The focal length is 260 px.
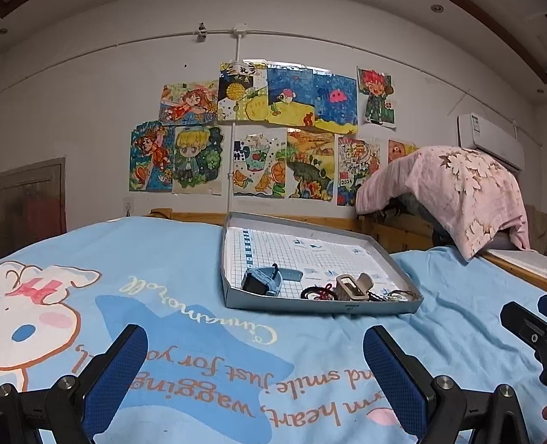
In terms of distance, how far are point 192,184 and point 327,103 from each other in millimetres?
839

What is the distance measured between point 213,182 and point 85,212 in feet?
2.55

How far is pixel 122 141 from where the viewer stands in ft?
3.90

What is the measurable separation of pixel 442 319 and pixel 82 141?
1.71 meters

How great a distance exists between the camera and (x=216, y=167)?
4.165 feet

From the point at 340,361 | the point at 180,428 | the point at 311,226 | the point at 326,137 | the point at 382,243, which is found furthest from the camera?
the point at 326,137

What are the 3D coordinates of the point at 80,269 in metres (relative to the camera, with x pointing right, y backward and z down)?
(-0.253, -0.268, 0.055)

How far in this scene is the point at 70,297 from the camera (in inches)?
7.95

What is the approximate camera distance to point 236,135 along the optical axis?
126.2 cm

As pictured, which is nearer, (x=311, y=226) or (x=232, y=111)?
(x=311, y=226)

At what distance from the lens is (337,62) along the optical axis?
127.0 centimetres

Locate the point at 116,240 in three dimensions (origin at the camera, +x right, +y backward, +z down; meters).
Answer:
(-0.266, -0.382, 0.025)

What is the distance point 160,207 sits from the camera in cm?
125.8

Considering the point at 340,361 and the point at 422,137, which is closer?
the point at 340,361

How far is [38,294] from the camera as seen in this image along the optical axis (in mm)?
186

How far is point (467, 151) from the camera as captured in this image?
0.71 m

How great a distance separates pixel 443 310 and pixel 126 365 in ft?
1.53

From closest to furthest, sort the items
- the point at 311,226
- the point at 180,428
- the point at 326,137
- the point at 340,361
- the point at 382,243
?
the point at 180,428
the point at 340,361
the point at 311,226
the point at 382,243
the point at 326,137

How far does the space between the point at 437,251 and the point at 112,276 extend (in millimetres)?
751

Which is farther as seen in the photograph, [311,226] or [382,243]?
[382,243]

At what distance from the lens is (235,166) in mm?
1280

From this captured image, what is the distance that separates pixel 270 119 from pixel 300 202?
45.7 centimetres

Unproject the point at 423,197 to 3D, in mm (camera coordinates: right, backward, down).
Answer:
(497, -757, -95)
